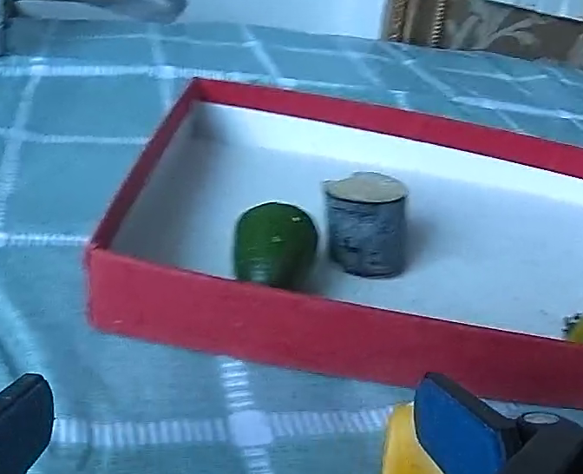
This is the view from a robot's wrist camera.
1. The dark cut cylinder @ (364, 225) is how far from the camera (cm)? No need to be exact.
Its depth is about 26 centimetres.
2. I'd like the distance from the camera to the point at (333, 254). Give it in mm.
Around 275 millimetres.
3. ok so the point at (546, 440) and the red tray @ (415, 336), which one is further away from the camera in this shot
Probably the red tray @ (415, 336).
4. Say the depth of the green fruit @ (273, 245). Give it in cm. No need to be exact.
Estimated at 23 centimetres.
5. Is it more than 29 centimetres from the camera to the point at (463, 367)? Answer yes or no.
No.
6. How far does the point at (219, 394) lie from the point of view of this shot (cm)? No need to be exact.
Roughly 21 centimetres from the viewpoint.
